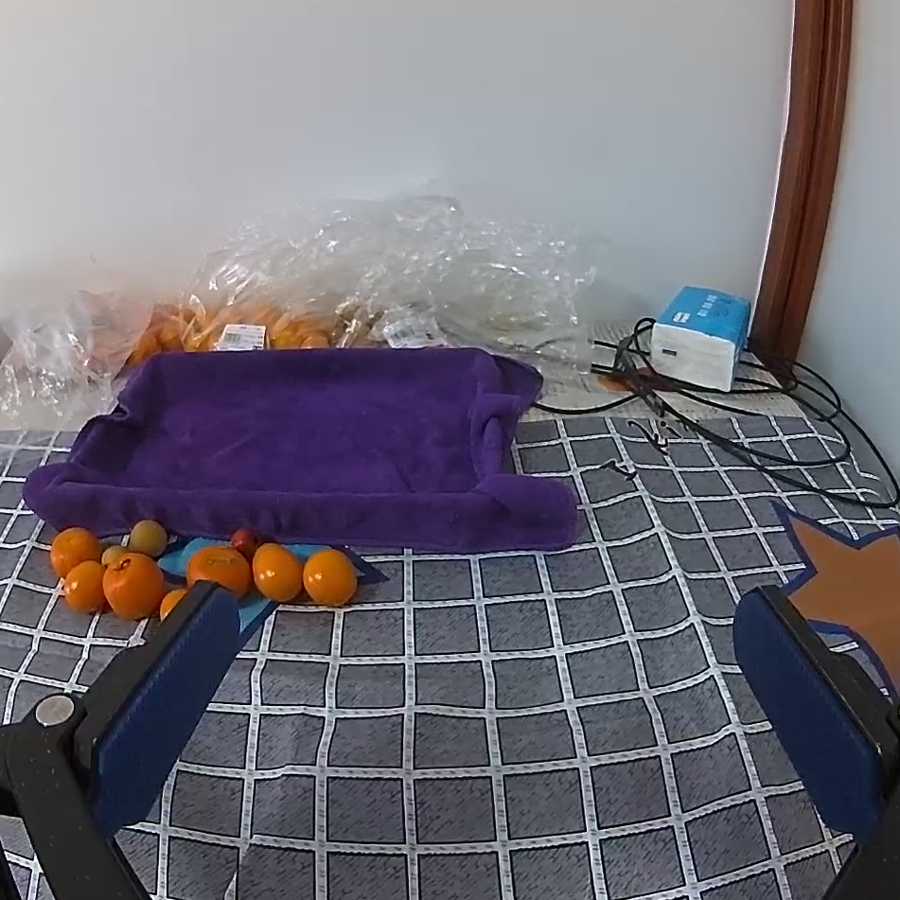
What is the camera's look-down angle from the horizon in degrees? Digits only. 37
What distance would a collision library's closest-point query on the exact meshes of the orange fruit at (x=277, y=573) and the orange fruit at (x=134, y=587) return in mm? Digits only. 57
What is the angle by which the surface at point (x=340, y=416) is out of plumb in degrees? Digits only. 90
